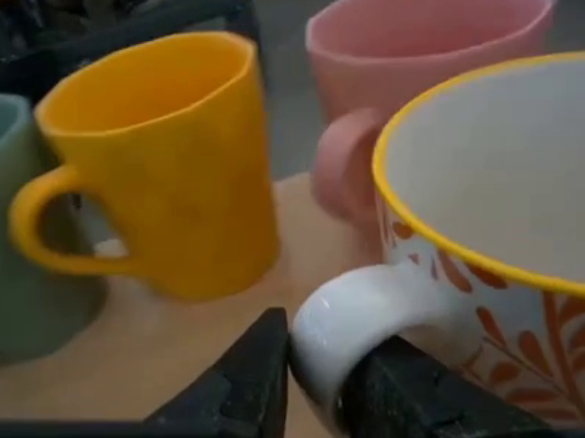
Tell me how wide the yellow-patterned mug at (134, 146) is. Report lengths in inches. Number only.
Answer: 3.6
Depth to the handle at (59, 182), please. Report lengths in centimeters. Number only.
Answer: 17.4
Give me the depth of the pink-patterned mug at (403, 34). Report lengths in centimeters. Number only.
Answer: 21.1
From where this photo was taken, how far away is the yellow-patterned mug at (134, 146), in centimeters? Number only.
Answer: 16.1
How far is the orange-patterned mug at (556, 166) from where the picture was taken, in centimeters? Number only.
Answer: 12.7
